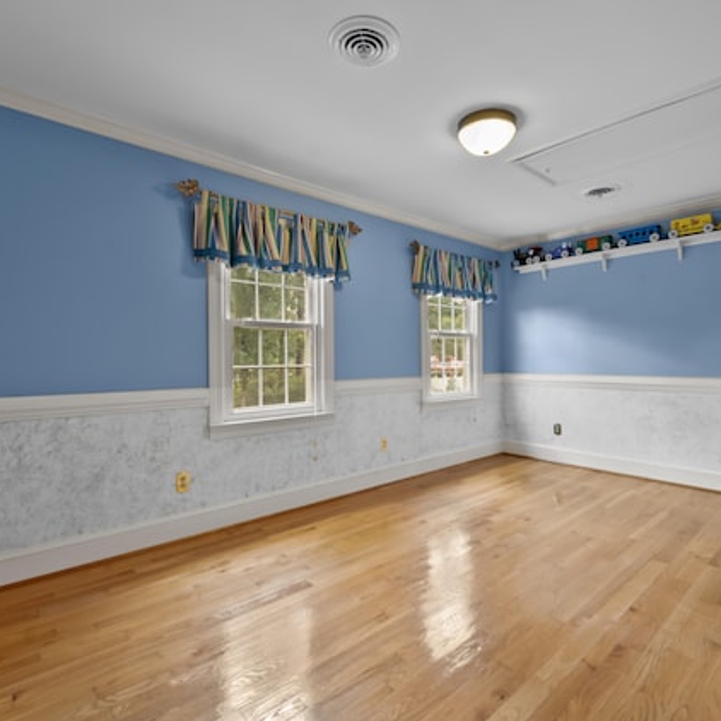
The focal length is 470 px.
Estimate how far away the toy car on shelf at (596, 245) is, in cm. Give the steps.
Edge pixels: (575, 247), (613, 240)
Actual size ≈ 39.8 cm
Size in the image = √((613 - 575)² + (247 - 240)²) = 39 px
Distance from the camera = focal length × actual size / size in the image = 470 × 39.8 / 39 = 479.6 cm
